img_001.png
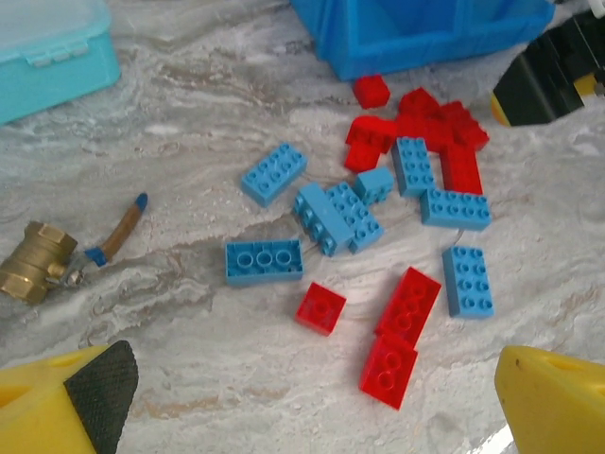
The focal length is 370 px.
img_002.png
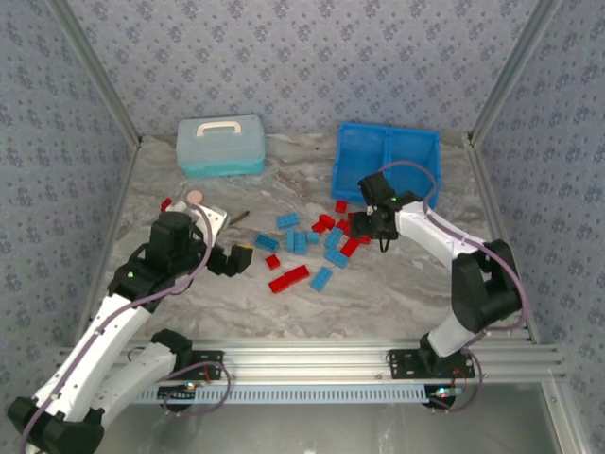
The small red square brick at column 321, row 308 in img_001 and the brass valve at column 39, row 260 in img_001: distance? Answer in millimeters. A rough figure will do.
Approximately 218 mm.

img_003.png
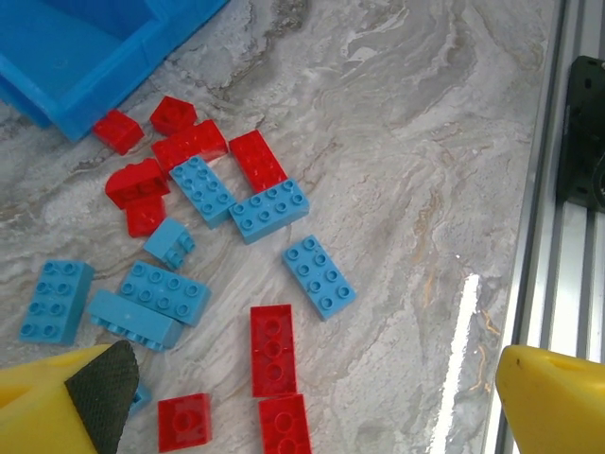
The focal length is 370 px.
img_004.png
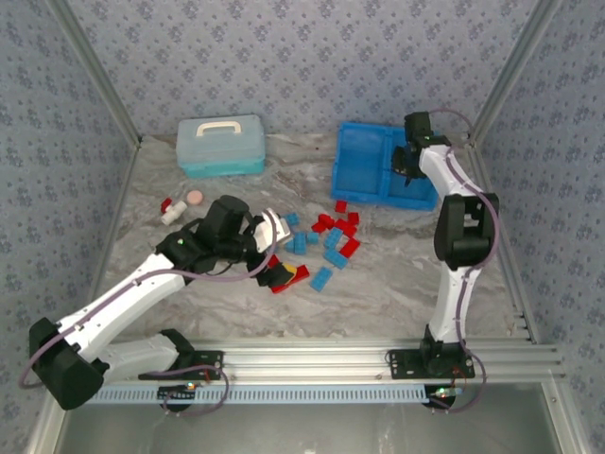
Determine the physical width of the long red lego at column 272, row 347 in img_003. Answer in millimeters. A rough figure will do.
Approximately 32 mm.

